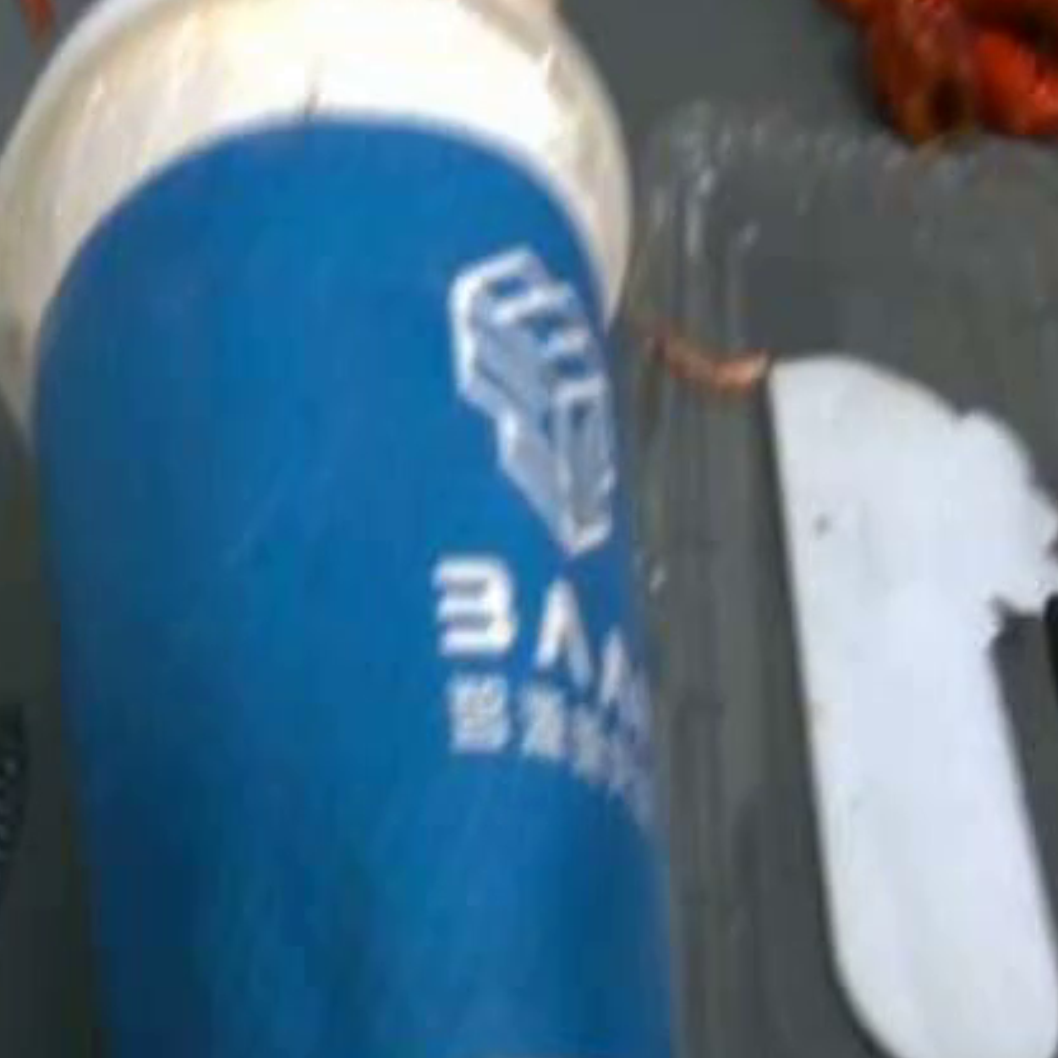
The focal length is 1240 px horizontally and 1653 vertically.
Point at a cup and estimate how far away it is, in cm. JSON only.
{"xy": [351, 711], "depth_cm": 11.8}
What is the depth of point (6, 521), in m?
0.216
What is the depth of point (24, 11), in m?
0.312
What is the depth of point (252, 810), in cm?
11.8
